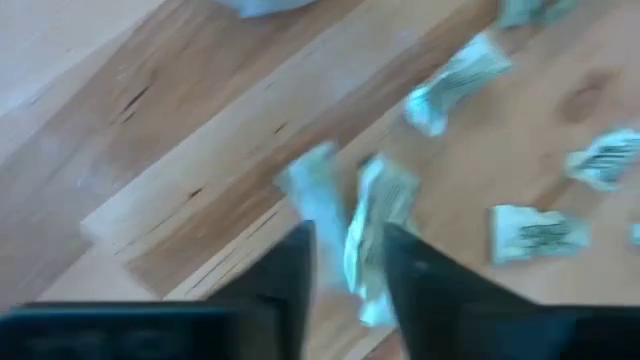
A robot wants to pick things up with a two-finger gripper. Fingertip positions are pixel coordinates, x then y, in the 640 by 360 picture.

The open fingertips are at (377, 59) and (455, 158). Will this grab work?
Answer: Yes

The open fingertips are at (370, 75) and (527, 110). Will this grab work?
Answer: No

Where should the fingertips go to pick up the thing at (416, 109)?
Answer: [[391, 120], [505, 55]]

